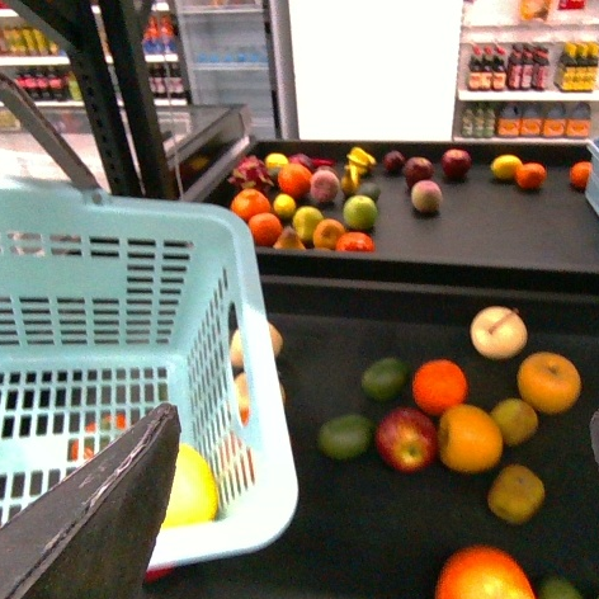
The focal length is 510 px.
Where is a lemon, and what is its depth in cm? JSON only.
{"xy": [505, 165], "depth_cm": 149.3}
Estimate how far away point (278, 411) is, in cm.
35.2
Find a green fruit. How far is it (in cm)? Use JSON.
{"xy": [344, 437], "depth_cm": 68.1}
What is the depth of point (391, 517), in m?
0.627
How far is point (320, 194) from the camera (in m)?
1.384
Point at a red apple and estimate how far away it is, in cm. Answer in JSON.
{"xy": [406, 441], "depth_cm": 65.3}
